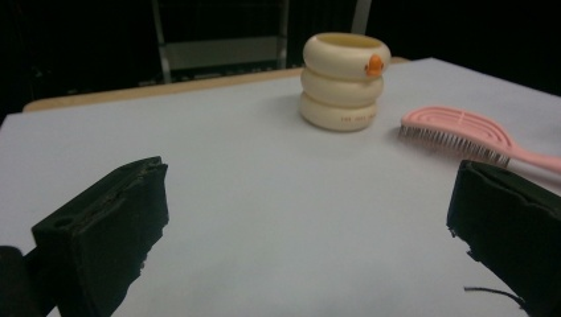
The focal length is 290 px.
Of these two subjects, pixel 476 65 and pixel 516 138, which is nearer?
pixel 516 138

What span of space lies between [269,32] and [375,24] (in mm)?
666

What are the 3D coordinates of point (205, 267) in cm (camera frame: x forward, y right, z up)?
(19.3, -5.0, -7.3)

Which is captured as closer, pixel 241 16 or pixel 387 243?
pixel 387 243

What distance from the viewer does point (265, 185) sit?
266 mm

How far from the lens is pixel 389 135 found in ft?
1.175

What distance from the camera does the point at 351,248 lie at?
21.2cm

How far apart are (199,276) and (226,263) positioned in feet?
0.064

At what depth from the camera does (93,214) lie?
6.0 centimetres

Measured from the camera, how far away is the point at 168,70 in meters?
1.630

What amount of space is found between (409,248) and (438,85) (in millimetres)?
415

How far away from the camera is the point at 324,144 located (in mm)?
332

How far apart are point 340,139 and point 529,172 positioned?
0.203 metres

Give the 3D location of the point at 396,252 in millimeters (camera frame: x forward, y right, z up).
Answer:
(211, 85, -69)

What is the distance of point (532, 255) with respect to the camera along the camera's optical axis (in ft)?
0.209

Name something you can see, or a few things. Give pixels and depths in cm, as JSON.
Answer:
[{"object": "pale sheet", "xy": [265, 178], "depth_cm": 27.5}, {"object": "cream container", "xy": [343, 82], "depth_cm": 32.1}, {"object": "pink hairbrush", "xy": [465, 132], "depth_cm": 30.4}]

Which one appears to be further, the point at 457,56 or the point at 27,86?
the point at 27,86

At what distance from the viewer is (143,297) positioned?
173 mm
